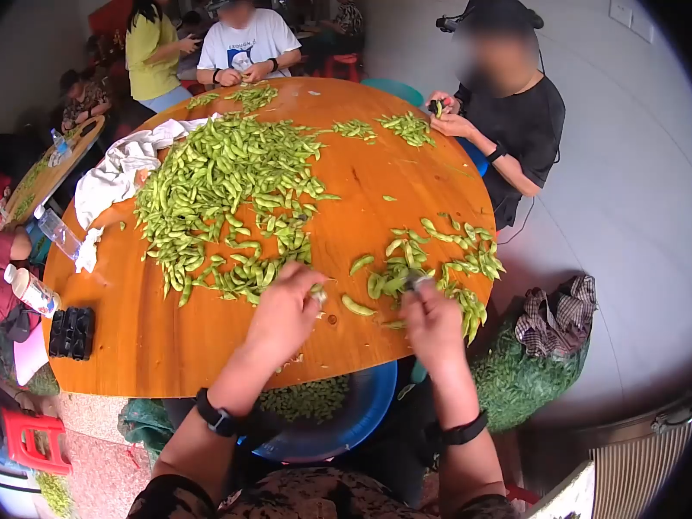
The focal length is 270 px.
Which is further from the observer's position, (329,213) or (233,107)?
(233,107)

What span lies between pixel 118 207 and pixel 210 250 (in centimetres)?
39.7

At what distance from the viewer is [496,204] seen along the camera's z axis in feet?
2.604

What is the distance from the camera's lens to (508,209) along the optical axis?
0.803 metres

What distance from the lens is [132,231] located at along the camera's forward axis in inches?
17.92

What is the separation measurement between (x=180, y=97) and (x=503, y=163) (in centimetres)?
159.9

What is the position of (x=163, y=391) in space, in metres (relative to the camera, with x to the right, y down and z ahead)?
(-0.276, 0.205, 0.299)

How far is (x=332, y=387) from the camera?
610 mm

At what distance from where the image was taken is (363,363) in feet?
1.172

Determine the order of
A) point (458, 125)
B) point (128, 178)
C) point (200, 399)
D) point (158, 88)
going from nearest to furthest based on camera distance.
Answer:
point (200, 399) < point (128, 178) < point (458, 125) < point (158, 88)

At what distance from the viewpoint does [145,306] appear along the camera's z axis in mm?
372

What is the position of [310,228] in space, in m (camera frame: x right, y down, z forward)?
(-0.064, -0.055, 0.475)

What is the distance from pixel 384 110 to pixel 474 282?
615 mm

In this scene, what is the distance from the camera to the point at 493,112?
647 millimetres

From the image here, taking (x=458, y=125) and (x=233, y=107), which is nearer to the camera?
(x=458, y=125)

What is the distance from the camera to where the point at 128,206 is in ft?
1.694

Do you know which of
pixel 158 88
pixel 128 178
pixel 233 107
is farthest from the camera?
pixel 158 88

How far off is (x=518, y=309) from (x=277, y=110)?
1.026 m

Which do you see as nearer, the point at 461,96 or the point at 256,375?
the point at 256,375

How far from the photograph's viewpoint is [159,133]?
60.5 centimetres

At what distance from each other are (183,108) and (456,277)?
3.638 feet

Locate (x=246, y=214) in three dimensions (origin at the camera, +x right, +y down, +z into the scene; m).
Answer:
(-0.190, -0.087, 0.482)

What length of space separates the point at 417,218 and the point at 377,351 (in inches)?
10.48
